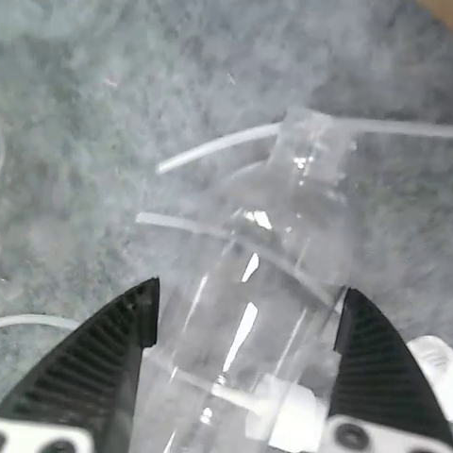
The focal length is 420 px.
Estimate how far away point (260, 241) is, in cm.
14.1
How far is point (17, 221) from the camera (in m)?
0.14
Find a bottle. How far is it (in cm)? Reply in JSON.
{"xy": [241, 329], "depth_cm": 15.2}
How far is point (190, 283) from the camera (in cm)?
14.7
